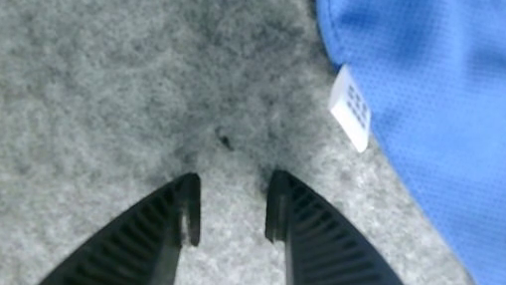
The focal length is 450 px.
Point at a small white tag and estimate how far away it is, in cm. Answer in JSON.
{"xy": [351, 107], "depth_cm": 11.3}
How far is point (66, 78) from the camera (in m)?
0.118
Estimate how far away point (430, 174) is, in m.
0.122
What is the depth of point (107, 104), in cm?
11.9
